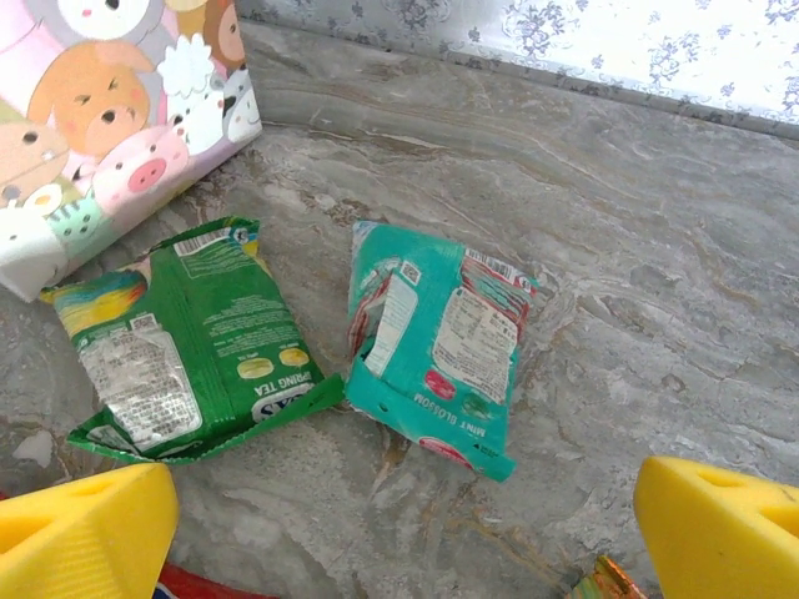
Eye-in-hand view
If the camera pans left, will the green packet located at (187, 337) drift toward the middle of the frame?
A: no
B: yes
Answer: B
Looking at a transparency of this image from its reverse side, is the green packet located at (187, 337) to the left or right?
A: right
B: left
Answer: A
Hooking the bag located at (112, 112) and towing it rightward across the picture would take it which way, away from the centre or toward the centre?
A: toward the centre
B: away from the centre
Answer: A
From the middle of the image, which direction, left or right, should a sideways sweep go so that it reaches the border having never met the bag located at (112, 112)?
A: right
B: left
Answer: A
